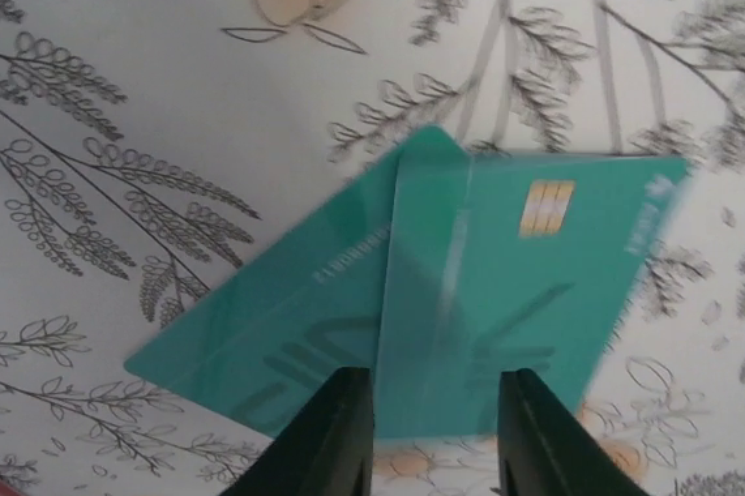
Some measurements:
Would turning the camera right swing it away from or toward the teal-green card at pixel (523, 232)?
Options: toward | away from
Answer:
toward
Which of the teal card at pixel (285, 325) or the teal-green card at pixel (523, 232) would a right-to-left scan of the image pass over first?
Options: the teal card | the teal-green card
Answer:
the teal-green card
